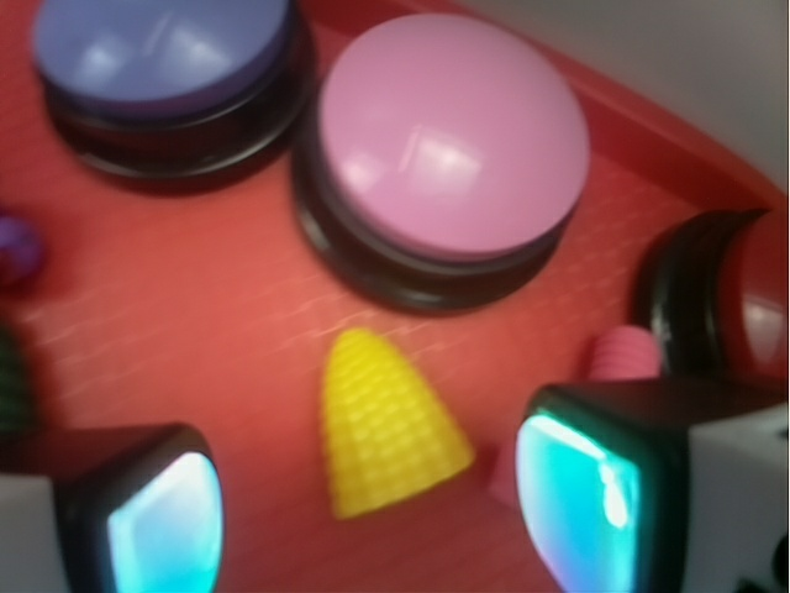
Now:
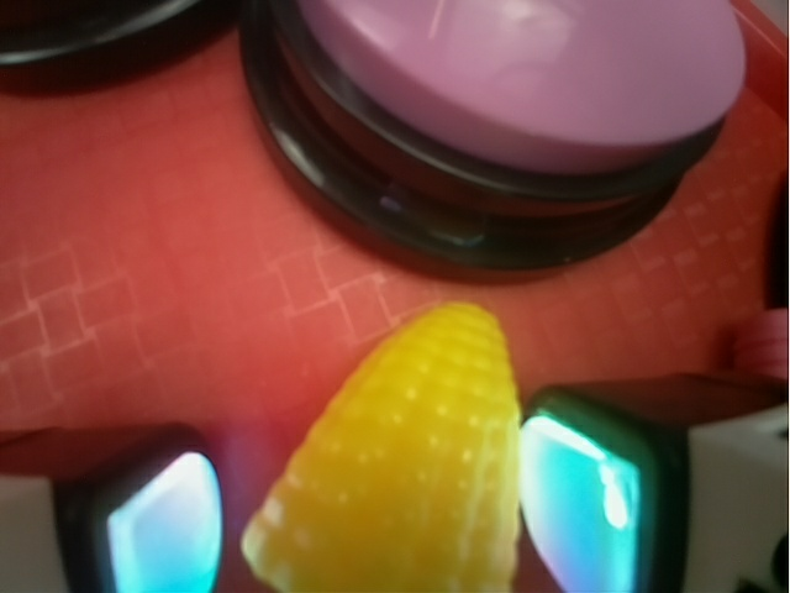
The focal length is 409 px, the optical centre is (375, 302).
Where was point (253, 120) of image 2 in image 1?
[295, 216]
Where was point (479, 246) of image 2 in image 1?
[425, 295]
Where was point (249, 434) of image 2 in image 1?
[292, 402]
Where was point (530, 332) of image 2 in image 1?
[459, 346]
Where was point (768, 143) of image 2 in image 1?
[639, 219]
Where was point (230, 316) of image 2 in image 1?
[281, 334]
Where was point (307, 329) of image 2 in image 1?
[327, 342]
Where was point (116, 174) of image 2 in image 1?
[212, 248]
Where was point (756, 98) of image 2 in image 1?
[634, 185]
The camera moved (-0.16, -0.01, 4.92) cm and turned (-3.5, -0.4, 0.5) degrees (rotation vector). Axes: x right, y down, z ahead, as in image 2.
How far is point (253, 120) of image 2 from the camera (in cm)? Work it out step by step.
Match in image 1: (295, 216)
Lens distortion: small
Without the rotation = (295, 216) rotated by (3.5, 0.4, -0.5) degrees = (296, 190)
Parallax in y = 190 - 120 = 70 px
Pixels from centre = 190 - 302 = -112 px
Depth = (focal length * move down - pixels from centre * move ahead) / parallax = (409 * (-0.01) - (-112) * 4.92) / 70 = (-4.09 - (-551.04)) / 70 = 546.95 / 70 = 7.8 cm
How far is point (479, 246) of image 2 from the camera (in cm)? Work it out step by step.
Match in image 1: (425, 295)
Lens distortion: small
Without the rotation = (425, 295) rotated by (3.5, 0.4, -0.5) degrees = (428, 269)
Parallax in x = 428 - 479 = -51 px
Pixels from centre = 428 - 375 = 53 px
Depth = (focal length * move right - pixels from centre * move ahead) / parallax = (409 * (-0.16) - 53 * 4.92) / (-51) = (-65.44 - 260.76) / (-51) = -326.2 / (-51) = 6.4 cm
